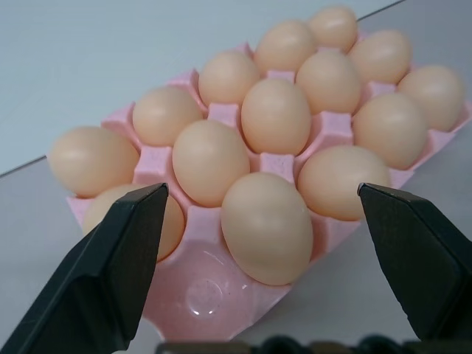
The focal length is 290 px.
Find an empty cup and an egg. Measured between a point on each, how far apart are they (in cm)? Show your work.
Empty cup: at (200, 296), depth ≈ 14.0 cm
Egg: at (265, 229), depth ≈ 11.5 cm
Offset across the image ≈ 4.6 cm
Depth offset = 14.0 - 11.5 = 2.5 cm
Straight-line distance = √(offset across the image² + depth offset²) = √(4.6² + 2.5²) = 5.2 cm
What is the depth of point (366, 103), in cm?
16.8
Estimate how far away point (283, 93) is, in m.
0.154
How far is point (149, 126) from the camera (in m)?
0.155
